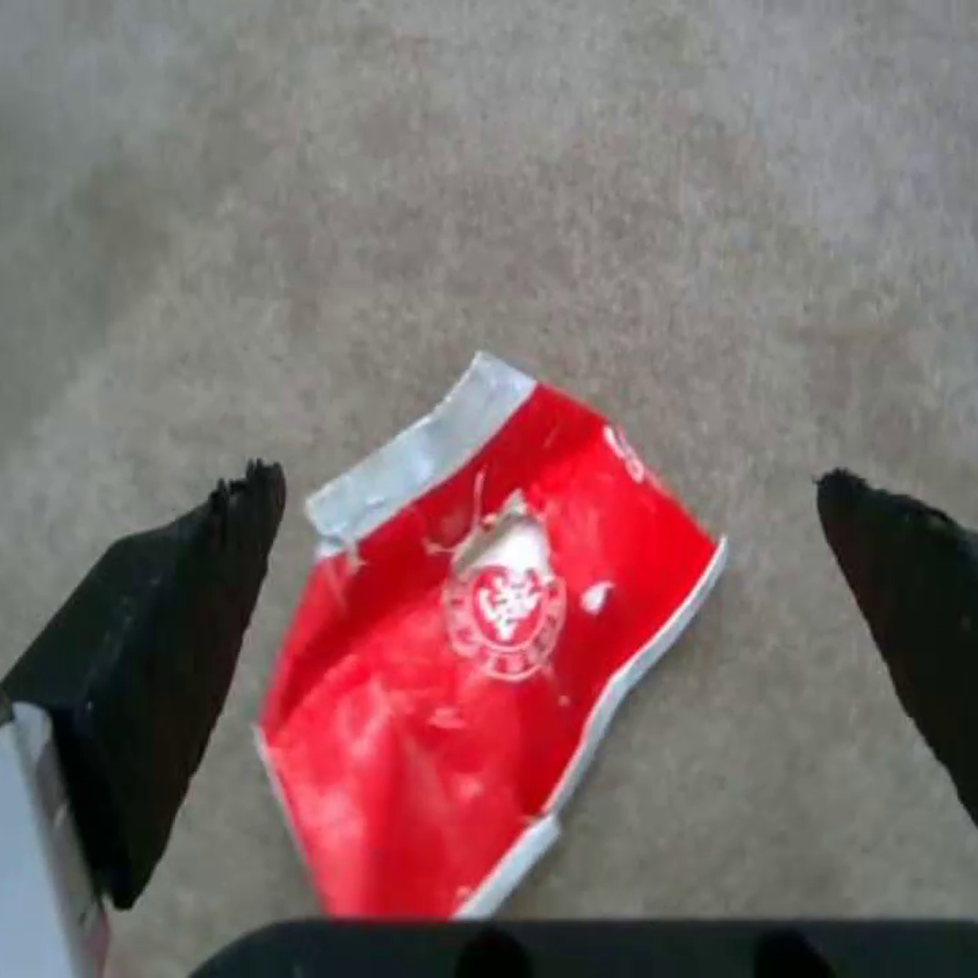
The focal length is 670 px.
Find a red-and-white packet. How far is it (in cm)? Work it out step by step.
Location: (508, 572)
Endpoints: (314, 570), (596, 745)
Span in the image = √((596 − 314)² + (745 − 570)²) = 332 px
Actual span ≈ 9.7 cm
Distance = focal length × actual span / span in the image = 670 × 9.7 / 332 = 19.6 cm
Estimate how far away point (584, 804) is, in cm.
21.7
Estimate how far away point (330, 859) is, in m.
0.178
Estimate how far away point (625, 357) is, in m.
0.307
